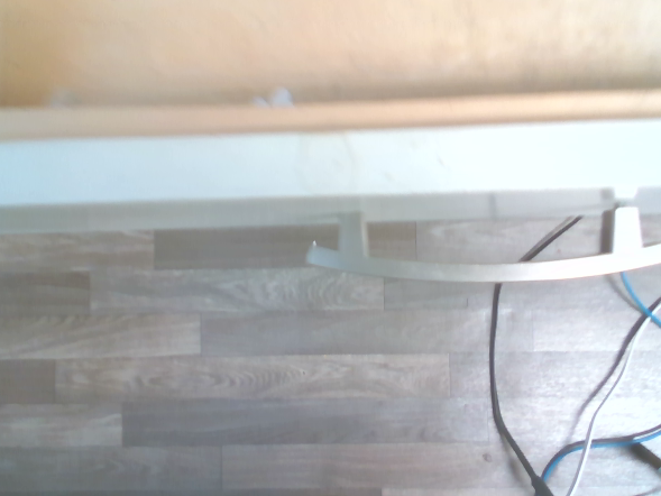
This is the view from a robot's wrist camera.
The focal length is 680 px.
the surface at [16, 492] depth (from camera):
103.6cm.
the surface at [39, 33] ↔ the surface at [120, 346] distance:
78.2cm.
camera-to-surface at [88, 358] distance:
103.7cm.
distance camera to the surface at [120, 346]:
103.6cm.
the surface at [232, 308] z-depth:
103.4cm.
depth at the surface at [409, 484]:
102.2cm.
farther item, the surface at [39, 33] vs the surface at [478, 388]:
The surface at [478, 388].
